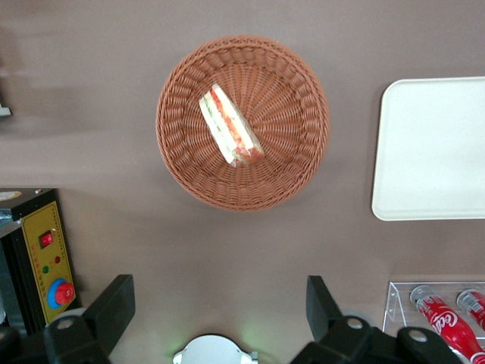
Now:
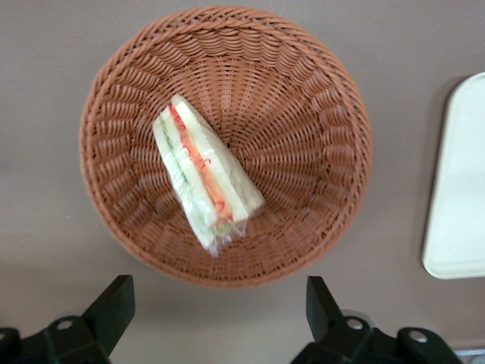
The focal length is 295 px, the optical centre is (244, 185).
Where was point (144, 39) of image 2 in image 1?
[201, 51]
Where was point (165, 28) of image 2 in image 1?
[213, 45]
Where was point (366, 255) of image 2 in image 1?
[332, 201]
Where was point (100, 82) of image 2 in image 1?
[174, 73]
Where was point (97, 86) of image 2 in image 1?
[172, 75]
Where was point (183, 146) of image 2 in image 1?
[218, 111]
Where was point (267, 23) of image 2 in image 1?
[269, 45]
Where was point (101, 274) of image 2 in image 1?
[152, 205]
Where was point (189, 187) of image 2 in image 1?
[221, 133]
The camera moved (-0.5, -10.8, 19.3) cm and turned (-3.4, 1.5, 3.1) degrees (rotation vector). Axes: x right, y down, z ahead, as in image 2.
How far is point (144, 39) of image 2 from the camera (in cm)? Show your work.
Match in image 1: (201, 51)
Lens distortion: small
Corrected for the turn = (201, 51) rotated by (3.4, -1.5, -3.1) degrees = (184, 31)
Shift in x = 184 - 144 = 40 px
Pixels from centre = 184 - 244 = -60 px
Depth = (focal length * move right - pixels from centre * move ahead) / shift = (295 * (-0.5) - (-60) * 19.3) / 40 = (-147.5 - (-1158)) / 40 = 1010.5 / 40 = 25.3 cm
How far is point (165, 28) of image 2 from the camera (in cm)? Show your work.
Match in image 1: (213, 45)
Lens distortion: small
Corrected for the turn = (213, 45) rotated by (3.4, -1.5, -3.1) degrees = (196, 25)
Shift in x = 196 - 165 = 31 px
Pixels from centre = 196 - 244 = -48 px
Depth = (focal length * move right - pixels from centre * move ahead) / shift = (295 * (-0.5) - (-48) * 19.3) / 31 = (-147.5 - (-926.4)) / 31 = 778.9 / 31 = 25.1 cm
